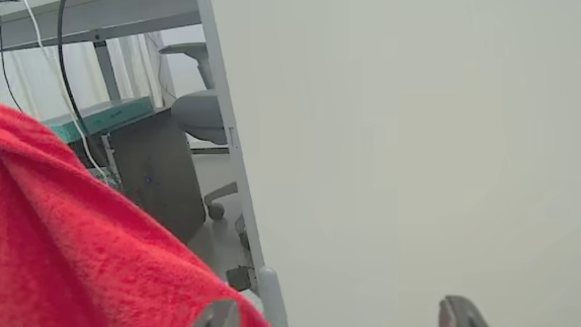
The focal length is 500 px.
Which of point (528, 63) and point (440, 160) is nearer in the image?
point (528, 63)

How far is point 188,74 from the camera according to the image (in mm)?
2688

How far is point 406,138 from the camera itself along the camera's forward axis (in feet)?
2.482

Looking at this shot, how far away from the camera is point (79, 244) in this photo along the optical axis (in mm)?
168

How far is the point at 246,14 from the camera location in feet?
2.726

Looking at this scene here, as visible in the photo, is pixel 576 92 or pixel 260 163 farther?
pixel 260 163

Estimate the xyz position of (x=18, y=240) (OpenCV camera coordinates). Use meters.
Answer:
(-0.091, 0.026, 0.172)

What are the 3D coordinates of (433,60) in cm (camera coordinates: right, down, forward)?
(19.8, -13.9, 71.0)

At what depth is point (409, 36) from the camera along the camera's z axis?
0.718 metres

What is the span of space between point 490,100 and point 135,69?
2195mm

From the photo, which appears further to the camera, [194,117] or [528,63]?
[194,117]

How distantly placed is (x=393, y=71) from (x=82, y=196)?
0.621 meters

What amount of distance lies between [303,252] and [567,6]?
55.3 cm

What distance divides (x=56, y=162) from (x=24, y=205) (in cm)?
1.8

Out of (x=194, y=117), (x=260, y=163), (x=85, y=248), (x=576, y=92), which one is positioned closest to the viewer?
(x=85, y=248)

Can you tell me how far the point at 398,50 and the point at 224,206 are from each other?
1664 mm

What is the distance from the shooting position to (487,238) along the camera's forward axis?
73.3 centimetres

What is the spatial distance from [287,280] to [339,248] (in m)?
0.144

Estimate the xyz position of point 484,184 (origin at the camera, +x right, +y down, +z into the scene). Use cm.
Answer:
(28.4, 3.0, 71.6)

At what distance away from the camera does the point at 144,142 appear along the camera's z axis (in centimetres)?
171.2

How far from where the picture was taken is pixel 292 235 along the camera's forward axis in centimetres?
90.8

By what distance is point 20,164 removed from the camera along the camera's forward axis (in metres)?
0.175

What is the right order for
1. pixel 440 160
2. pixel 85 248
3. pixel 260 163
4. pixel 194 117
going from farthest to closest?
pixel 194 117 > pixel 260 163 > pixel 440 160 > pixel 85 248
